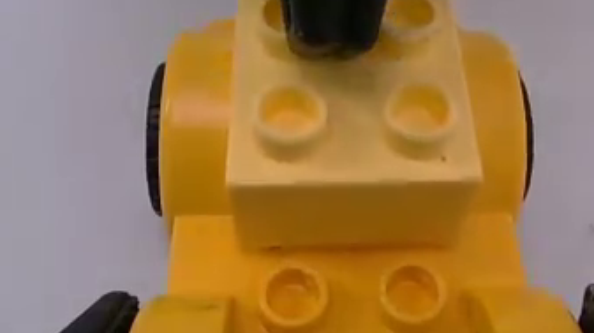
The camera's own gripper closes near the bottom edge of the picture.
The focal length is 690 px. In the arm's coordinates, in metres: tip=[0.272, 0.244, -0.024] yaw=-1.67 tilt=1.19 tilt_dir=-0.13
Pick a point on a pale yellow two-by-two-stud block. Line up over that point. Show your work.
Pale yellow two-by-two-stud block: pixel (355, 155)
Going straight down, the gripper lands at: (357, 330)
Offset right in the image ≈ -0.002 m
Offset up in the image ≈ 0.014 m
Image right, in the arm's axes = (cos(yaw), sin(yaw)) = (cos(-1.67), sin(-1.67)) = (-0.099, -0.995)
Image up, in the arm's axes = (-sin(yaw), cos(yaw)) = (0.995, -0.099)
Move = offset right × image right + offset up × image up = -0.002 × (-0.099, -0.995) + 0.014 × (0.995, -0.099) = (0.014, 0.001) m
Goal = tip + move = (0.272, 0.244) + (0.014, 0.001) = (0.286, 0.245) m
Length of the move = √(0.014² + 0.001²) = 0.014 m
Already lined up (within 0.02 m)? 0.014 < 0.02, so yes
